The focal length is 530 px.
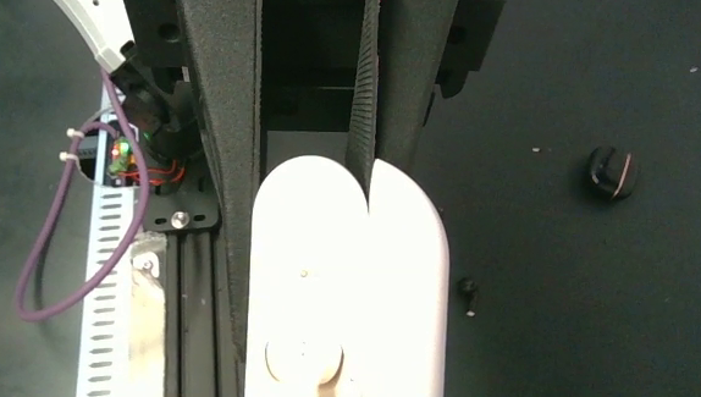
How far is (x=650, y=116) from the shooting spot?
0.592 meters

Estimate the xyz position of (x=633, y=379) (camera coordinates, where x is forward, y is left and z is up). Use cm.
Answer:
(46.2, -22.6, -14.6)

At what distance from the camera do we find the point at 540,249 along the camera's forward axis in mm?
505

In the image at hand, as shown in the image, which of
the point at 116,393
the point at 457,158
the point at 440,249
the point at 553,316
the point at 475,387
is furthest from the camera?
the point at 457,158

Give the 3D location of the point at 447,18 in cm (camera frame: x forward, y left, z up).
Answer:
(11.7, -2.1, 3.9)

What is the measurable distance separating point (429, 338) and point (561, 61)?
593 mm

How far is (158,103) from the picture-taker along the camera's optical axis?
38.5 centimetres

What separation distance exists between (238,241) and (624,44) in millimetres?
650

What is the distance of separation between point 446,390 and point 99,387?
27.6 centimetres

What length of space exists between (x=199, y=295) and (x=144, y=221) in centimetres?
8.4

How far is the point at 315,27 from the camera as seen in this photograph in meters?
0.140

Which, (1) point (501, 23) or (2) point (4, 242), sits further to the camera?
(1) point (501, 23)

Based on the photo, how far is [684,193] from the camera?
1.808ft

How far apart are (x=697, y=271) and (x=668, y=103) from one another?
19.3 centimetres

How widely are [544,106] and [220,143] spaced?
20.86 inches

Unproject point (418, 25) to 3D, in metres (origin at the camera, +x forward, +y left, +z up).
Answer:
(0.115, -0.014, 0.037)

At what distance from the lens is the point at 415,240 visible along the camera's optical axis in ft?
0.321

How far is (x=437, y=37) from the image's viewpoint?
0.381ft

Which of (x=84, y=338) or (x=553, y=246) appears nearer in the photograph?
(x=84, y=338)

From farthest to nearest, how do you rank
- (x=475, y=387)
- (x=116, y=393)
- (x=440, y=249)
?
(x=475, y=387) > (x=116, y=393) > (x=440, y=249)

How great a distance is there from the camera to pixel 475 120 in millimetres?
565

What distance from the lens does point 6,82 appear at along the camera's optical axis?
20.44 inches
